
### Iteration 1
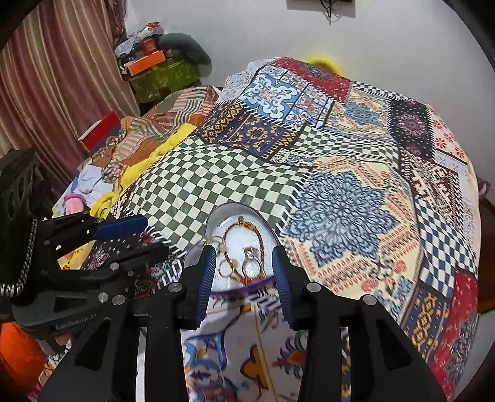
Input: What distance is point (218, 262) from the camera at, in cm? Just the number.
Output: 18.5
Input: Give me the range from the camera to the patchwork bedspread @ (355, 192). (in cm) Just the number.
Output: 21.1

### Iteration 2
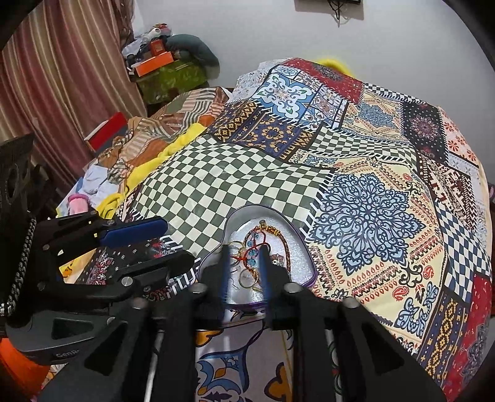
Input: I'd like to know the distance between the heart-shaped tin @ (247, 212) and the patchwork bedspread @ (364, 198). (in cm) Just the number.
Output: 13.7
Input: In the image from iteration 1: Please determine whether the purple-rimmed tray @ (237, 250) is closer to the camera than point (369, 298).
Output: No.
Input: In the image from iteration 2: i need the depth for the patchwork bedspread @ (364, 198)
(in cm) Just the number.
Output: 18.7
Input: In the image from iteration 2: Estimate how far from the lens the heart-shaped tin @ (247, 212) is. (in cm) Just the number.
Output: 19.1
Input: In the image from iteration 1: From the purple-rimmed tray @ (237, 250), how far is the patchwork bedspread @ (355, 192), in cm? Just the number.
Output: 16.2
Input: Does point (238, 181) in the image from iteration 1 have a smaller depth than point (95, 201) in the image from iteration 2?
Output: Yes.
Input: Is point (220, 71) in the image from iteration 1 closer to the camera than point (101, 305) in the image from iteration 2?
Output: No.
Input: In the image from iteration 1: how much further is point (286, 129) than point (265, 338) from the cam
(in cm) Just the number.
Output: 24.0
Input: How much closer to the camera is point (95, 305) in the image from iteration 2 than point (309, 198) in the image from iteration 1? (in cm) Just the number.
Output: 14.8
